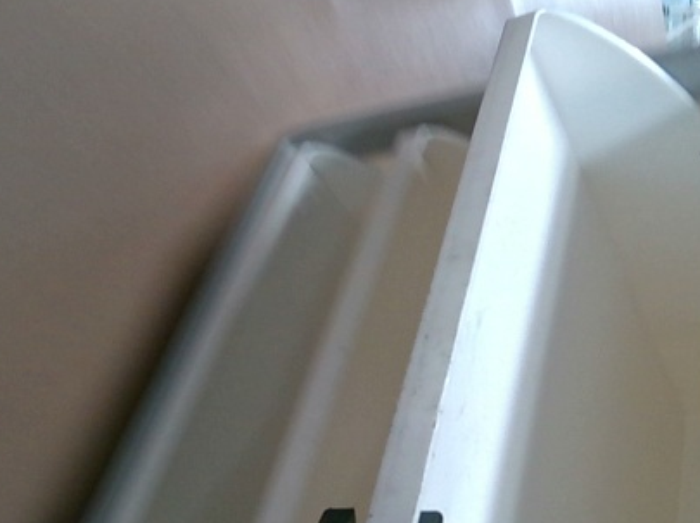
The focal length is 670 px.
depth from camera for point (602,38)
Approximately 0.222 meters.
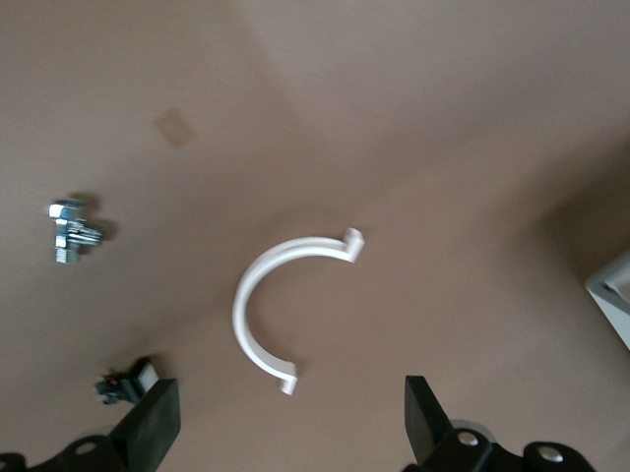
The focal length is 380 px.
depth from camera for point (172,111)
Approximately 0.328 meters.
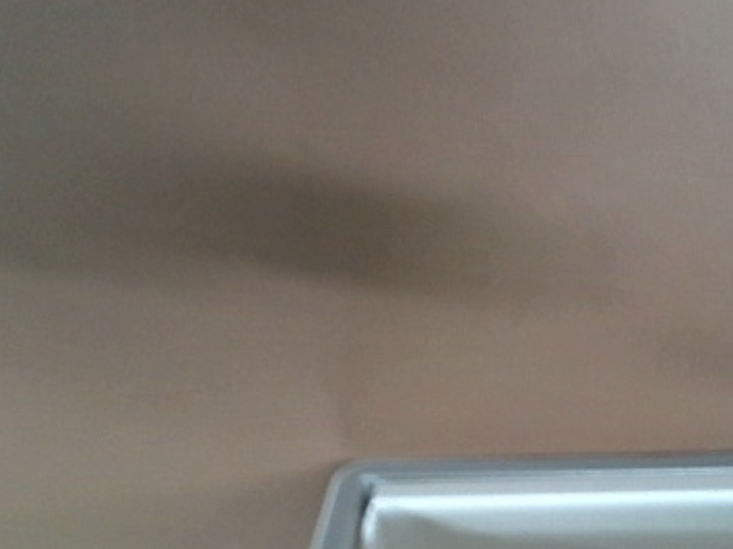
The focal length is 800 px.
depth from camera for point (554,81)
Approximately 0.273 meters.
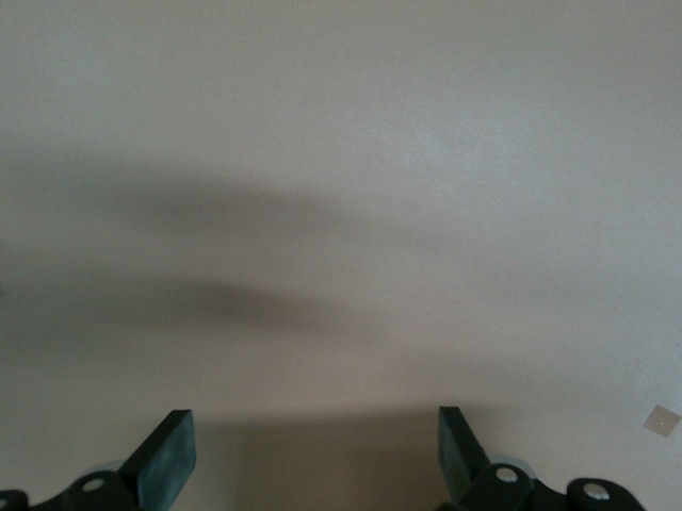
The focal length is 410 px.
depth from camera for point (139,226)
Approximately 0.293 meters.
